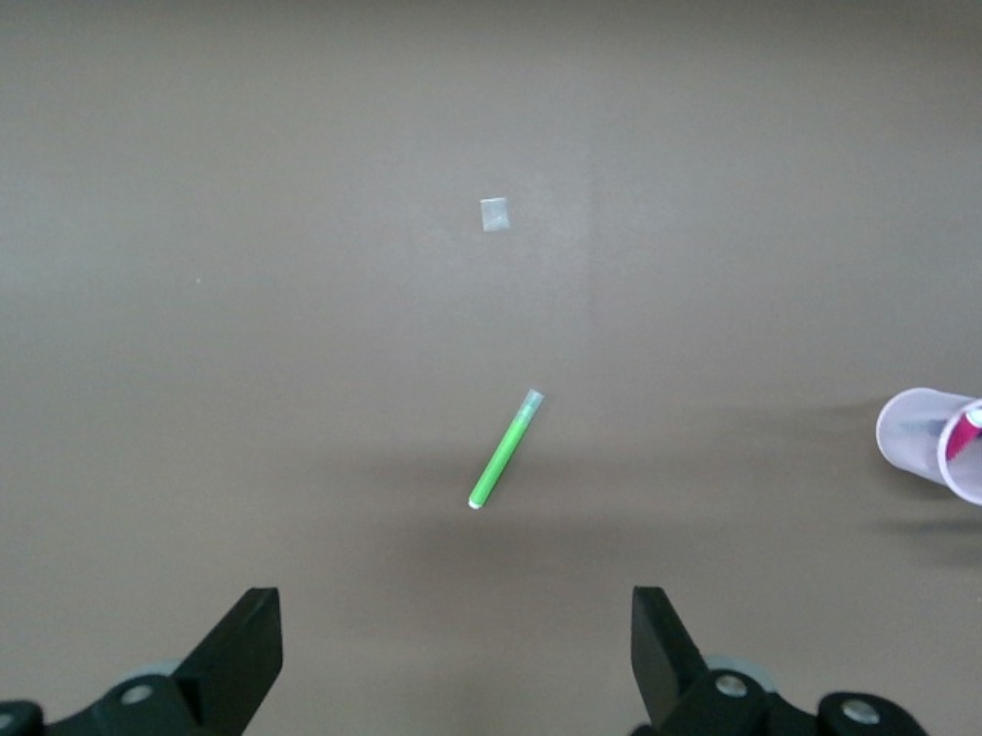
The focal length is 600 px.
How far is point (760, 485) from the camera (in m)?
0.581
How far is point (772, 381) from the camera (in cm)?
57.0
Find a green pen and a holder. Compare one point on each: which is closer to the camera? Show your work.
Green pen: at (507, 451), depth: about 58.6 cm
Holder: at (930, 442), depth: about 49.9 cm
Comparison: 49.9 < 58.6
Answer: holder
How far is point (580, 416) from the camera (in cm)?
58.3
